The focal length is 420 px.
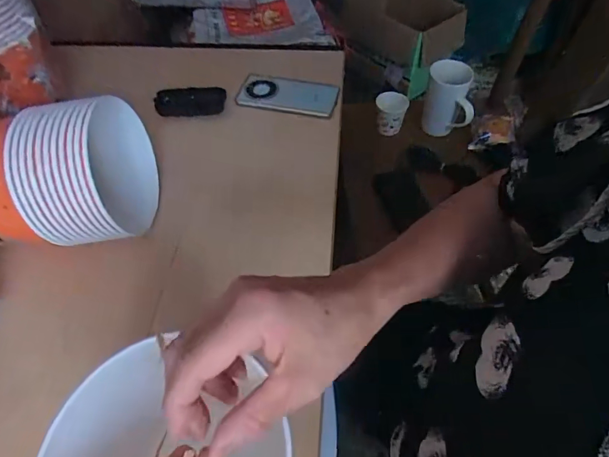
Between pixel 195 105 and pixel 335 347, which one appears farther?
pixel 195 105

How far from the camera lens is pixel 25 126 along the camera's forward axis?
0.411 m

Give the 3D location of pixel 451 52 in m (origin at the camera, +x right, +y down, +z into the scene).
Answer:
(0.622, -0.742, 1.704)

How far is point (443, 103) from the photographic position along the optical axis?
851 millimetres

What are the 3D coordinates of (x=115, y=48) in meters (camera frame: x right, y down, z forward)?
(-0.355, -0.339, 0.781)

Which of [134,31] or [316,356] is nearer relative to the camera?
[316,356]

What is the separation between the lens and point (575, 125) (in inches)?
12.07

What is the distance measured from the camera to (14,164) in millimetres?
410

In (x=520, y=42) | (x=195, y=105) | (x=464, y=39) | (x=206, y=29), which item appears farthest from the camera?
(x=464, y=39)

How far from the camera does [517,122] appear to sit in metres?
0.904

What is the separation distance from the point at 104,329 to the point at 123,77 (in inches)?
20.44

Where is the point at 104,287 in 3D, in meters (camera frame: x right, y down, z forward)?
(-0.241, 0.071, 0.513)

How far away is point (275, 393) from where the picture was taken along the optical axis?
228 millimetres

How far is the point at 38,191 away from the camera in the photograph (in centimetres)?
42.7

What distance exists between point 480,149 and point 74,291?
2.556ft

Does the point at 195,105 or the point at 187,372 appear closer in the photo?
the point at 187,372

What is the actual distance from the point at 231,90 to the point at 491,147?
1.852ft

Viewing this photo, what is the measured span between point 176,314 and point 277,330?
348 mm

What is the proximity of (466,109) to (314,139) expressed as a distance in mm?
381

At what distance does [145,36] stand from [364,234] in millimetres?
842

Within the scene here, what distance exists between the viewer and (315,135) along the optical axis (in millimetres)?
678

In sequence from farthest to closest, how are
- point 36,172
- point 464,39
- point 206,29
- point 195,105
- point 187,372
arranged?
point 464,39, point 206,29, point 195,105, point 36,172, point 187,372

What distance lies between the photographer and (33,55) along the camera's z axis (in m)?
0.587
